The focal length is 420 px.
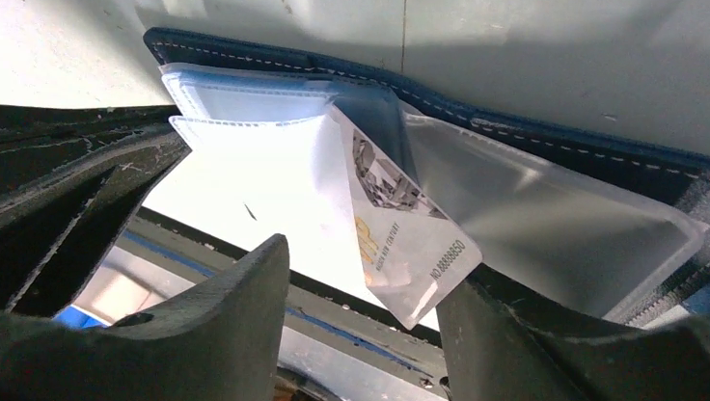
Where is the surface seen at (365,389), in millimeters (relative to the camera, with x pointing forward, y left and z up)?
(491, -12, -223)

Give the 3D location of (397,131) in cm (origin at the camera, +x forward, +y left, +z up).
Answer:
(10.2, -1.1, 1.7)

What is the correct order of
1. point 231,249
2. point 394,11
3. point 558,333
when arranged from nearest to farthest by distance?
point 558,333 → point 394,11 → point 231,249

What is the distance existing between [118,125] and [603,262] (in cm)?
14.0

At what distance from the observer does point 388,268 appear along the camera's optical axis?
0.130 meters

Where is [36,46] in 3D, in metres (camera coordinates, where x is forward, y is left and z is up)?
(0.163, 0.126, 0.061)

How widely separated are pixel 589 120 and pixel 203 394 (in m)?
0.091

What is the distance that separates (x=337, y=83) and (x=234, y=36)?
0.033m

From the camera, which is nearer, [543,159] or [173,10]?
[543,159]

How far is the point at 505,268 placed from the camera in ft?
0.410

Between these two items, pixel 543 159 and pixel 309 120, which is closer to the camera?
pixel 543 159

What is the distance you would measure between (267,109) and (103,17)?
66mm

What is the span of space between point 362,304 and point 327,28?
186 millimetres

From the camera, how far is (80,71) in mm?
164

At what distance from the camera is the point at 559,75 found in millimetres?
81

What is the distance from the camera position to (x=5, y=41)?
0.171m

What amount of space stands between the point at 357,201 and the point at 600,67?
6.8 centimetres

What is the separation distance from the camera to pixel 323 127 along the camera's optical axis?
0.114m

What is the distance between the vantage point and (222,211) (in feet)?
0.741

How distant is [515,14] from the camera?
0.246 ft

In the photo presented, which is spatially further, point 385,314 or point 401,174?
point 385,314

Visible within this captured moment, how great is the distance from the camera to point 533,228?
105 millimetres

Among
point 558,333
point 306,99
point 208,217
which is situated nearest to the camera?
point 558,333
